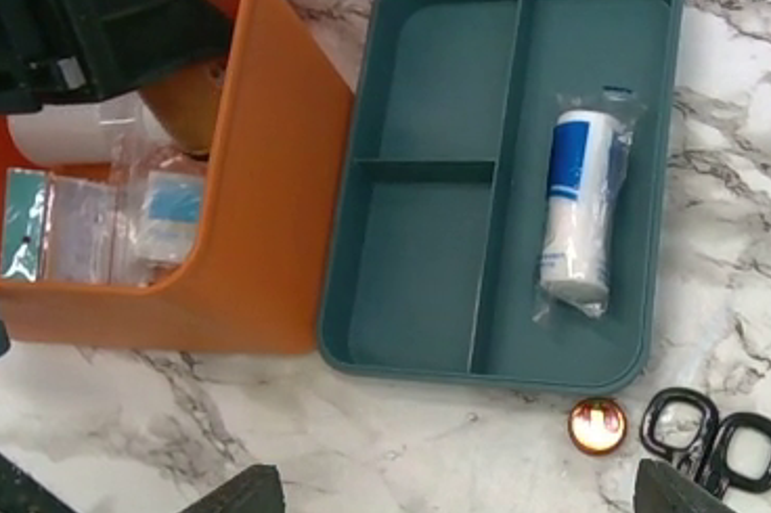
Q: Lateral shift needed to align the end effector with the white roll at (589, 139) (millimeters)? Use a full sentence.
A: Compared with the fingertips, the white roll at (589, 139) sits off to the side by 53 millimeters right.
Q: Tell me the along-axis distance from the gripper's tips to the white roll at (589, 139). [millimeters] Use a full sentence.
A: For the fingertips to be even with the white roll at (589, 139), the arm must advance 239 millimeters.
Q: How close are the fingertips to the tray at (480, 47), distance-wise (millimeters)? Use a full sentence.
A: From the end effector fingertips to the tray at (480, 47) it is 340 millimeters.
